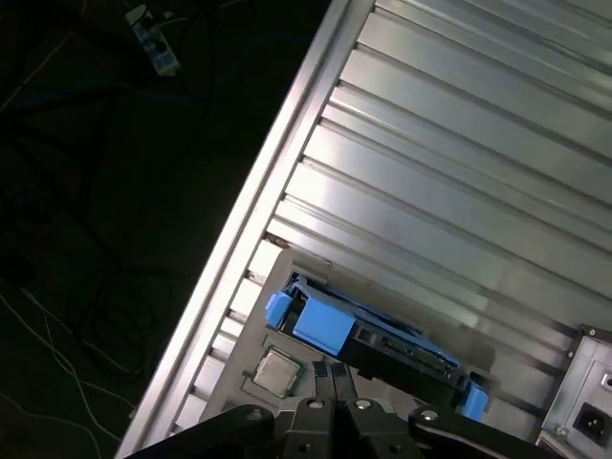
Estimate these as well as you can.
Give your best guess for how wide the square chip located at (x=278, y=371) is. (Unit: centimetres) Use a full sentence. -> To fit around the square chip located at (x=278, y=371), the fingers should spread 3.7cm.
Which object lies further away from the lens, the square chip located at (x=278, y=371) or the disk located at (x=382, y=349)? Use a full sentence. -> Measured from the camera, the farther of the square chip located at (x=278, y=371) and the disk located at (x=382, y=349) is the square chip.
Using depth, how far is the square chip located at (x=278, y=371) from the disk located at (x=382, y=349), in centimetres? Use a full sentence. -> The estimated distance from the disk located at (x=382, y=349) to the square chip located at (x=278, y=371) is 15.9cm.
